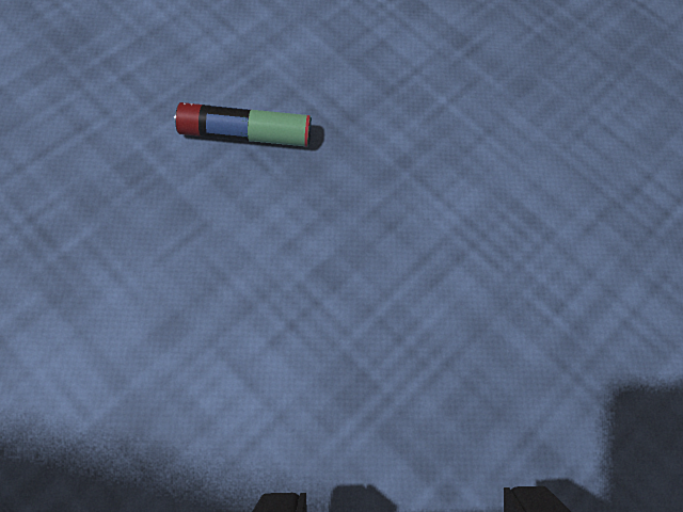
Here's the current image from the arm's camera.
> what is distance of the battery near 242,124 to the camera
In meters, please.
By my estimate, the battery near 242,124 is 0.204 m from the camera.
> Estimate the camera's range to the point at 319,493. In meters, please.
Seen from the camera, the point at 319,493 lies at a depth of 0.169 m.
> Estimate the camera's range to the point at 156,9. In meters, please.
The distance from the camera to the point at 156,9 is 0.234 m.
